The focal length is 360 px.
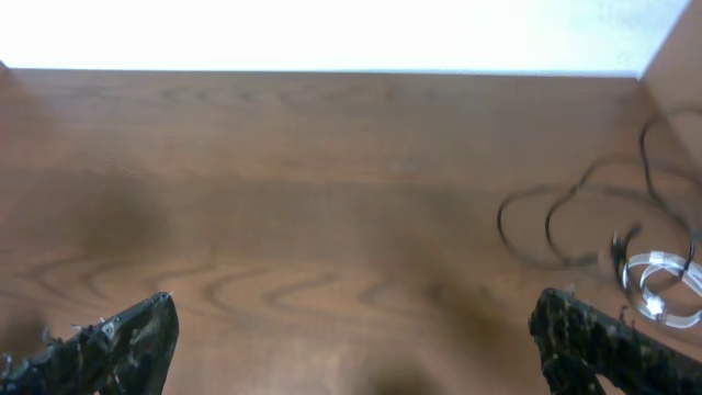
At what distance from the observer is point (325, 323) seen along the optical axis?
1.621 ft

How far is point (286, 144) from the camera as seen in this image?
28.04 inches

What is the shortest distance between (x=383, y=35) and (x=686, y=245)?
642 mm

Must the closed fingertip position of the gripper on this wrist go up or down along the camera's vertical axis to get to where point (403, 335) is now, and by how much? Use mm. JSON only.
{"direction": "down", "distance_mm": 152}

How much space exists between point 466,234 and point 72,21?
0.987 metres

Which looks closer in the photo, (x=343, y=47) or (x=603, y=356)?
(x=603, y=356)

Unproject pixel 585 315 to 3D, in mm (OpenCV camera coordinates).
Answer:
(53, 27, 78)

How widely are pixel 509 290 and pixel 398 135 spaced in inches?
13.75

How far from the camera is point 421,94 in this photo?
2.542ft

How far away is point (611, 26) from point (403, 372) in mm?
777

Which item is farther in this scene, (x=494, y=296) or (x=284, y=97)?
(x=284, y=97)

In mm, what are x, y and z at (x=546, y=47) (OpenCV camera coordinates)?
(428, -319, 758)

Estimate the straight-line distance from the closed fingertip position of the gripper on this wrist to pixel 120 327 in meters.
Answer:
0.052

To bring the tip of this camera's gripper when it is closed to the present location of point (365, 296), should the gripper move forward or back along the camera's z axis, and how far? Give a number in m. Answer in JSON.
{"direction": "forward", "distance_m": 0.417}

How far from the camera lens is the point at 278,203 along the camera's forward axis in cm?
62.6

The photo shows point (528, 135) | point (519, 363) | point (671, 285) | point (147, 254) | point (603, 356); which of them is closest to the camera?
point (603, 356)

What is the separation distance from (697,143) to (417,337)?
2.029 feet

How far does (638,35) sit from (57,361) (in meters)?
0.988

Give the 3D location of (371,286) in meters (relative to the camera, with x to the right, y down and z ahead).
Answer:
(0.034, 0.133, 0.521)

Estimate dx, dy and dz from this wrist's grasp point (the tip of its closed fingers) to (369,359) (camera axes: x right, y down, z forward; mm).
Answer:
(28, 178, 367)

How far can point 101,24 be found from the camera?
821 mm

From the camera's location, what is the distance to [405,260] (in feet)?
1.779

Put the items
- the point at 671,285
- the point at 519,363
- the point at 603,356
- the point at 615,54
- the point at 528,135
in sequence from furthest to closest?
1. the point at 615,54
2. the point at 528,135
3. the point at 671,285
4. the point at 519,363
5. the point at 603,356

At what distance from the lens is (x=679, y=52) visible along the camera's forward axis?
0.683 meters

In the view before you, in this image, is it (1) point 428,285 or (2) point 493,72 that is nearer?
(1) point 428,285

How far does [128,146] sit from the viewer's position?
744 mm

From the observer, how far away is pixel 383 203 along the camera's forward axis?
24.01 inches
